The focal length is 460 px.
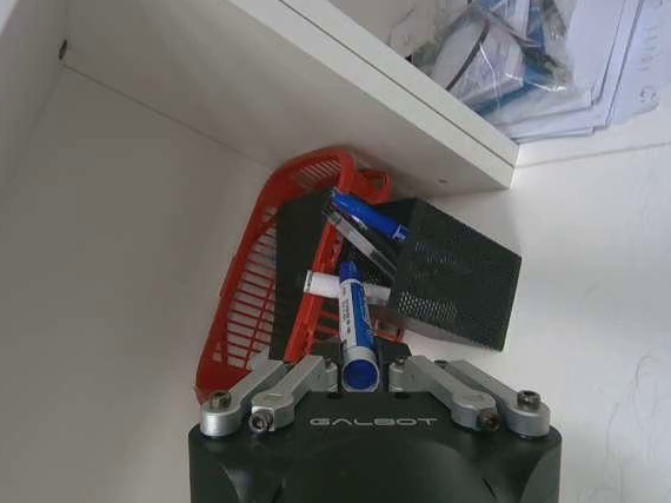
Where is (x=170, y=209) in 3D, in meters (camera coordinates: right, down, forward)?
(-0.165, -0.042, 0.457)

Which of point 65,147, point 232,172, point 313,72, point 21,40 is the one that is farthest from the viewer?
point 232,172

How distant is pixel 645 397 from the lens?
0.24 m

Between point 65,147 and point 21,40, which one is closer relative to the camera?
point 21,40

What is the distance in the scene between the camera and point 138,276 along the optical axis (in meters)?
0.44

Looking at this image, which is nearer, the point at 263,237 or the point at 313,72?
the point at 313,72

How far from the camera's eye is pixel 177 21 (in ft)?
0.92

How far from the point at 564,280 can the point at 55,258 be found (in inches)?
16.27

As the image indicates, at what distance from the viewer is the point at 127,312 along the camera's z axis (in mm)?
439

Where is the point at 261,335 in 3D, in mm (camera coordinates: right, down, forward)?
(-79, 89, 492)

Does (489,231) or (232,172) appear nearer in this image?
(489,231)

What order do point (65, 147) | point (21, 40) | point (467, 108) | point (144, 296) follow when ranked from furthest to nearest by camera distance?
point (144, 296), point (65, 147), point (467, 108), point (21, 40)

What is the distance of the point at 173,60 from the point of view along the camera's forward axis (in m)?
0.33

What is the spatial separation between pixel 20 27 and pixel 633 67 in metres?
0.37

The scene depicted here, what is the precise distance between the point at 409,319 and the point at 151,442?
319 mm

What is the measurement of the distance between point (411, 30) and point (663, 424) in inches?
19.01

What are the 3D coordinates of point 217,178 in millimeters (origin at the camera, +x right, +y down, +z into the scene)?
(-124, -77, 482)

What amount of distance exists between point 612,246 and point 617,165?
57 millimetres

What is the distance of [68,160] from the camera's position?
410 millimetres

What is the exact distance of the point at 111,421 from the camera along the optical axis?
0.43 m

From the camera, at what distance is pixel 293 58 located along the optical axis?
0.924ft

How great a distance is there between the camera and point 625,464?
0.781 feet

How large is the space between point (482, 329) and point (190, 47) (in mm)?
274
